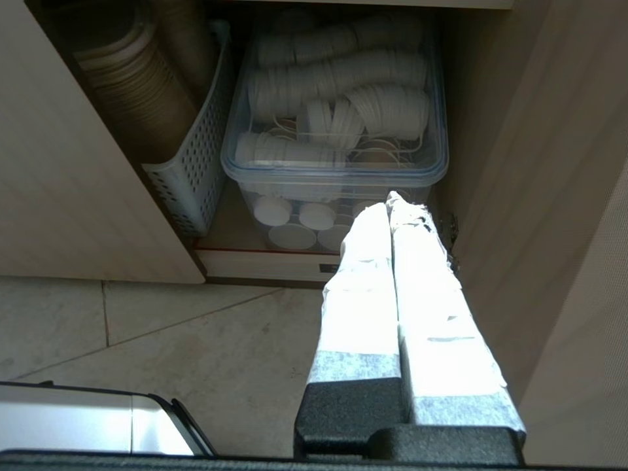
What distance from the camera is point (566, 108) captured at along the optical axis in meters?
0.283

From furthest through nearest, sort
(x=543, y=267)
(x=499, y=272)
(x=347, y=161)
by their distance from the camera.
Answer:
(x=347, y=161) → (x=499, y=272) → (x=543, y=267)

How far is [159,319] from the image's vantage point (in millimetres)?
785

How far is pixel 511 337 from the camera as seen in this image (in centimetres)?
40.5

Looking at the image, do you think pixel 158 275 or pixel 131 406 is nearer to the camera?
pixel 131 406

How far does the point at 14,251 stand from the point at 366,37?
2.150 feet

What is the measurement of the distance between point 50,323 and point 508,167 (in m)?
0.800

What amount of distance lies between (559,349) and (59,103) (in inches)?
19.19

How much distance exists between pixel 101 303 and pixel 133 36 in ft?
1.602

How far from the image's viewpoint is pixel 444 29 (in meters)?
0.682

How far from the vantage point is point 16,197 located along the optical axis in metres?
0.565

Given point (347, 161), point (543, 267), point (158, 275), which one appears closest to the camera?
point (543, 267)

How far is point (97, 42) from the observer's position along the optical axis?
521mm

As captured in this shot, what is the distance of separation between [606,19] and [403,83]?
17.25 inches

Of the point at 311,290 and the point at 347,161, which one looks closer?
the point at 347,161

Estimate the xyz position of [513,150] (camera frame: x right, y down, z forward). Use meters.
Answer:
(0.187, -0.080, 0.377)

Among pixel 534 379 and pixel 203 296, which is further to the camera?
pixel 203 296

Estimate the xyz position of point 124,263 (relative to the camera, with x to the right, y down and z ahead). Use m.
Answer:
(-0.304, 0.046, 0.712)

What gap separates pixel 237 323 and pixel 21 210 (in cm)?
35.9

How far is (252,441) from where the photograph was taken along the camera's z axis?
0.662m

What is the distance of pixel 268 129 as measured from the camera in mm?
655

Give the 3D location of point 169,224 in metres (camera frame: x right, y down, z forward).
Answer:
(-0.193, -0.015, 0.590)

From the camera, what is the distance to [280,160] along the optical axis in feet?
1.862
